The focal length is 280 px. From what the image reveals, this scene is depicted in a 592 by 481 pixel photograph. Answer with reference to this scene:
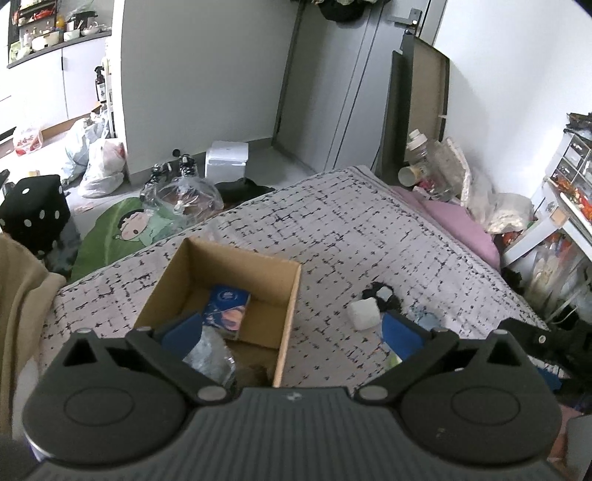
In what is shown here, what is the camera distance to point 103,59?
89.2 centimetres

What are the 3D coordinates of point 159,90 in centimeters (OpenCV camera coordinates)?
(-57.9, -68.1, 95.4)

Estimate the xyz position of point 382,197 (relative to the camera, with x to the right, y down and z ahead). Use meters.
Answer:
(0.201, -0.111, 0.595)

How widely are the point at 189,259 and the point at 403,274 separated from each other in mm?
348

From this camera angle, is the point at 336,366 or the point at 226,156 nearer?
the point at 336,366

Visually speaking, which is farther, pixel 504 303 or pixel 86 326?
pixel 504 303

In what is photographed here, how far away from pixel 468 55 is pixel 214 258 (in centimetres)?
105.8

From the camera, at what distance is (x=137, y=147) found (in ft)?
3.500

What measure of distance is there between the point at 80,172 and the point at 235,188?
0.857 m

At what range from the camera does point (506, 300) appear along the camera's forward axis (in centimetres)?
43.6

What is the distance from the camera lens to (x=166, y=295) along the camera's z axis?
288 millimetres

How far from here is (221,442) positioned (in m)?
0.043

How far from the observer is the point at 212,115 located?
4.054 ft

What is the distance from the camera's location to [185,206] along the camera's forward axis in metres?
1.050

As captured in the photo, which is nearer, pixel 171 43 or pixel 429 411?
pixel 429 411

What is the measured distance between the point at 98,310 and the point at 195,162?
1.131 m

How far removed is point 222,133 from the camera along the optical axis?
1.347 m
